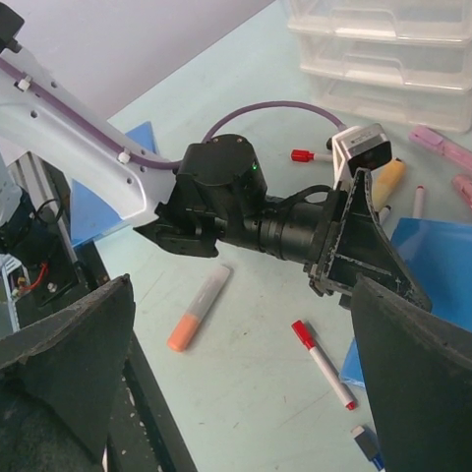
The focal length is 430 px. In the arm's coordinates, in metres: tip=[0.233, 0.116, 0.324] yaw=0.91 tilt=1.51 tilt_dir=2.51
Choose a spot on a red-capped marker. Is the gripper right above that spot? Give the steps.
Red-capped marker: at (299, 326)
Going straight down, the gripper lands at: (354, 435)
Offset right in the image: about -0.043 m
Offset up in the image: about 0.111 m
Image right, in the arm's axes = (cos(yaw), sin(yaw)) = (cos(0.91), sin(0.91)) = (0.614, 0.790)
Image up, in the arm's axes = (-sin(yaw), cos(yaw)) = (-0.790, 0.614)
Move = offset right * image right + offset up * image up = -0.043 * (0.614, 0.790) + 0.111 * (-0.790, 0.614) = (-0.114, 0.034) m
New position = tip + move = (0.233, 0.116) + (-0.114, 0.034) = (0.119, 0.150) m
Distance to move = sqrt((-0.114)^2 + 0.034^2) = 0.119 m
Lined up (within 0.02 m)? 0.119 >= 0.02, so no
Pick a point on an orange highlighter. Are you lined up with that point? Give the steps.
Orange highlighter: at (186, 328)
Going straight down, the gripper lands at: (354, 435)
Offset right in the image: about -0.177 m
Offset up in the image: about 0.126 m
Image right, in the arm's axes = (cos(yaw), sin(yaw)) = (cos(0.91), sin(0.91)) = (0.614, 0.790)
Image up, in the arm's axes = (-sin(yaw), cos(yaw)) = (-0.790, 0.614)
Move = offset right * image right + offset up * image up = -0.177 * (0.614, 0.790) + 0.126 * (-0.790, 0.614) = (-0.208, -0.062) m
New position = tip + move = (0.233, 0.116) + (-0.208, -0.062) = (0.025, 0.054) m
Distance to move = sqrt((-0.208)^2 + (-0.062)^2) = 0.217 m
Lined up (within 0.02 m)? 0.217 >= 0.02, so no
